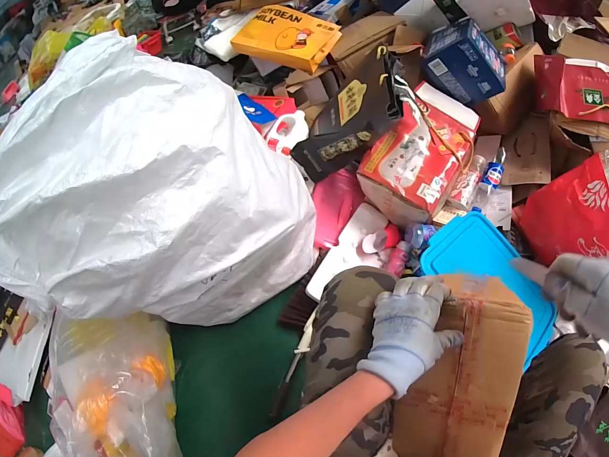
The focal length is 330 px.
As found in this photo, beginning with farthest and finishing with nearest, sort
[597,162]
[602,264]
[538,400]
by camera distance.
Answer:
[597,162] → [538,400] → [602,264]

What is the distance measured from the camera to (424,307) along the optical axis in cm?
33.4

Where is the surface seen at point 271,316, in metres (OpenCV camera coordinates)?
(-0.099, 0.237, 0.883)

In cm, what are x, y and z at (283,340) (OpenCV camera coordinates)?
(-6.6, 29.2, 83.7)

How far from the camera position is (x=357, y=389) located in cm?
31.1

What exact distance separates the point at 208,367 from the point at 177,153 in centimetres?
63.4

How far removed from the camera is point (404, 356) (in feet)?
1.029

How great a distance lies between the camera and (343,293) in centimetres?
42.7

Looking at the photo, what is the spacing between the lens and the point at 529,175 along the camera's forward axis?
0.845 meters

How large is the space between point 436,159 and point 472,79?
0.324m

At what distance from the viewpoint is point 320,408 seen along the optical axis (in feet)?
1.032

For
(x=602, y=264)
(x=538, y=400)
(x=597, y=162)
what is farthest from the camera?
(x=597, y=162)

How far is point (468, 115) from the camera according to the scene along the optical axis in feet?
2.765

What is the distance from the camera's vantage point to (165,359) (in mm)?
740

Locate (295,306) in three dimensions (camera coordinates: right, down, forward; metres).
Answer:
(-0.029, 0.210, 0.876)

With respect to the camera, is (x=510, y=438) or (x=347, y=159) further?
(x=347, y=159)

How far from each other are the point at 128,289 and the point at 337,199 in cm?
69.9

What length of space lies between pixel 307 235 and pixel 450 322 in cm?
56.4

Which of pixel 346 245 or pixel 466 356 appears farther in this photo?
pixel 346 245

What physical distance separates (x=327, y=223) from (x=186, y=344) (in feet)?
1.816

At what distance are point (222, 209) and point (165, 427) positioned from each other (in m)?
0.537

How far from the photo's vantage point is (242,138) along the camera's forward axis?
576 millimetres

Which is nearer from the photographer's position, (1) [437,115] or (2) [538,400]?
(2) [538,400]
